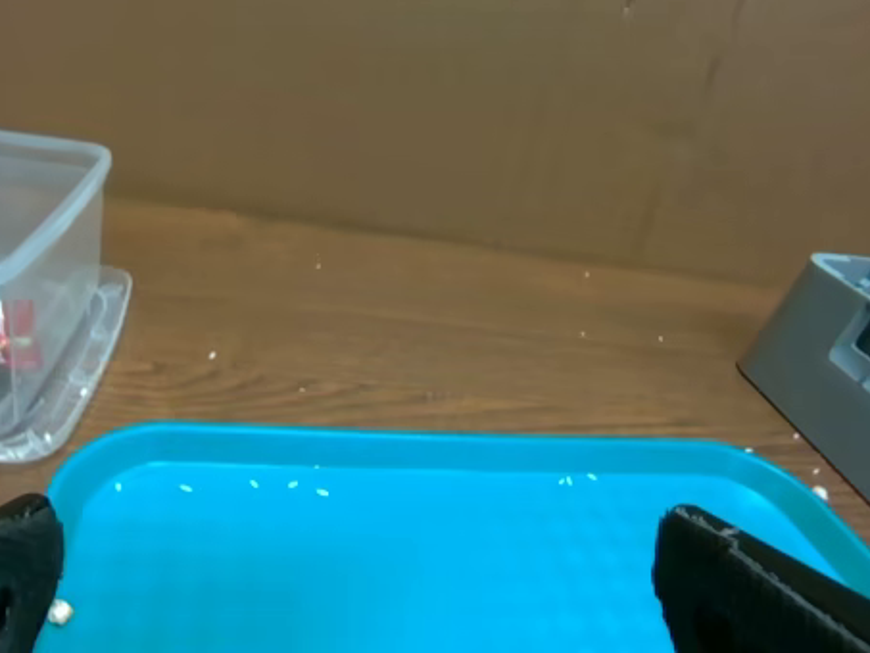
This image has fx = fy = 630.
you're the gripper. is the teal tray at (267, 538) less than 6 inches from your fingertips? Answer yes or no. no
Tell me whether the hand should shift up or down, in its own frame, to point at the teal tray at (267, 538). down
